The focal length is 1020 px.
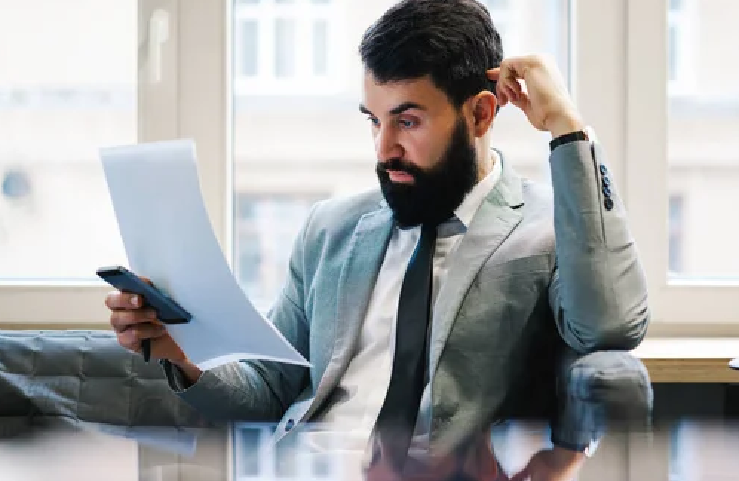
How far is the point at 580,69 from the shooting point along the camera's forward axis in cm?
240

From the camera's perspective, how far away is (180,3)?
2415 mm

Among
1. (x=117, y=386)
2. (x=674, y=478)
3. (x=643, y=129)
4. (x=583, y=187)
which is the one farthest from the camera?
(x=643, y=129)

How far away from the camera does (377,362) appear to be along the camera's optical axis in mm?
1636

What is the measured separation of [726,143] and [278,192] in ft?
3.61

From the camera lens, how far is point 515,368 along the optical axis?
5.24 ft

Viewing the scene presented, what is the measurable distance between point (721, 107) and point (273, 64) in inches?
43.4

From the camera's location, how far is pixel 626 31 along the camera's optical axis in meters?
2.39

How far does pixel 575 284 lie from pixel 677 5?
1.26 meters

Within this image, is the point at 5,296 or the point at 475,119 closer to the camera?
the point at 475,119

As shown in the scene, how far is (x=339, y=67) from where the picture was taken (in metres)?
2.54

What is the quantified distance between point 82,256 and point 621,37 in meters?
1.40

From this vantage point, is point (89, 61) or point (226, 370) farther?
point (89, 61)

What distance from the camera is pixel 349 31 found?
8.30ft

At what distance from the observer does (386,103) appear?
5.28 ft

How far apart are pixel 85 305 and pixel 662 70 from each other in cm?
146

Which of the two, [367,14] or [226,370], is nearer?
[226,370]

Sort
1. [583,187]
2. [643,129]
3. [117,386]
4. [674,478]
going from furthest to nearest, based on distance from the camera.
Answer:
[643,129] → [117,386] → [583,187] → [674,478]

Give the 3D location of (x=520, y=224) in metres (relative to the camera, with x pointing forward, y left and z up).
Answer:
(1.67, -0.25, 0.03)

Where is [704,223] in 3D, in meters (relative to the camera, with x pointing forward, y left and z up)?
(2.52, -0.83, 0.04)

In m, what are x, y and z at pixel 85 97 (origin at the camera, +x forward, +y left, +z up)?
(2.49, 0.69, 0.35)

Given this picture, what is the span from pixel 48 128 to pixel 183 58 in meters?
0.39

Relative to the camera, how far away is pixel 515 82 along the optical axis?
1.63 meters
